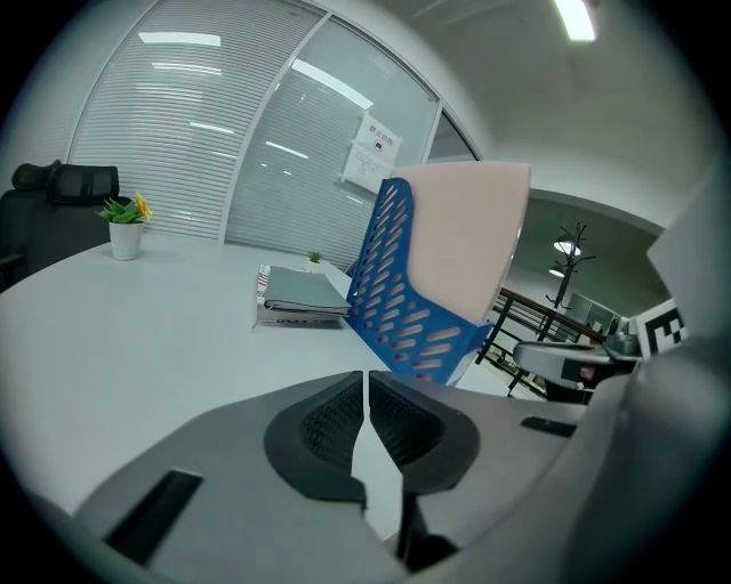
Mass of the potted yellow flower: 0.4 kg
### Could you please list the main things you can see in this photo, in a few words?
Gripper, table, potted flower, file holder, books, office chair, glass partition, coat rack

### Pixel column 465, row 221 or pixel column 315, row 229: which one is nearer the camera?
pixel column 465, row 221

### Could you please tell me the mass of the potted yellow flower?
The potted yellow flower has a mass of 0.4 kg.

### Need depth of the folder near column 468, row 234 from the camera. Roughly is fine.
19 cm

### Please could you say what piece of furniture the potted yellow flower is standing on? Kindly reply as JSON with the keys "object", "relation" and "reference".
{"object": "potted yellow flower", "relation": "on", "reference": "white table"}

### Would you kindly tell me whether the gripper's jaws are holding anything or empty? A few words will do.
Empty, holding nothing

### Which is farther away in this picture, pixel column 328, row 151 or pixel column 380, row 261?
pixel column 328, row 151

